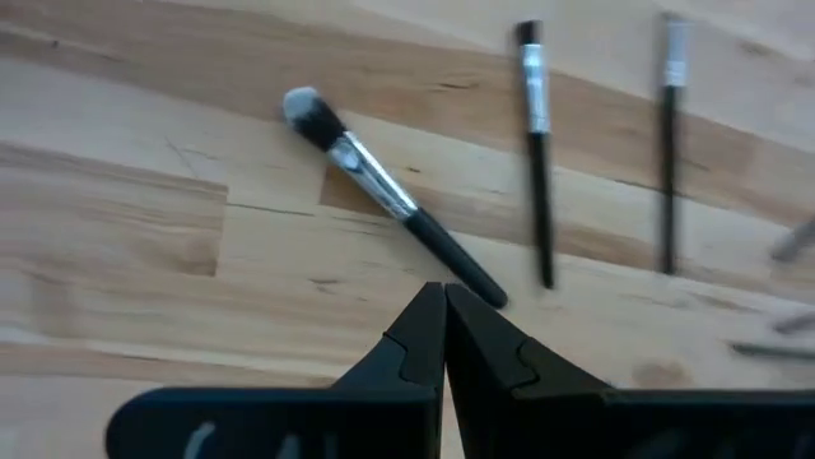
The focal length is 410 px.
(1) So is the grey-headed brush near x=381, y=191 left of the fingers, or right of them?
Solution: Left
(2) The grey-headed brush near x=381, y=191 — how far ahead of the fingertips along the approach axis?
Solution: 9.3 centimetres
